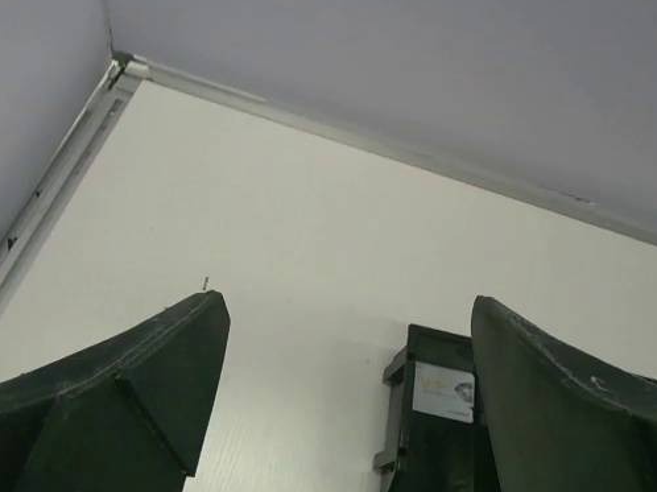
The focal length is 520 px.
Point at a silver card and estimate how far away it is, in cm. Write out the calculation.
Pixel: (443, 389)
Opposite edges: (438, 415), (449, 368)
Apparent size = √((449 - 438)² + (415 - 368)²) = 48 px
Physical size ≈ 5.4 cm
Depth = focal length · physical size / apparent size = 520 · 5.4 / 48 = 58.5 cm
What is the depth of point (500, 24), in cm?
55.2
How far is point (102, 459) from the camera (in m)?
0.080
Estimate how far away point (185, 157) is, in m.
0.635
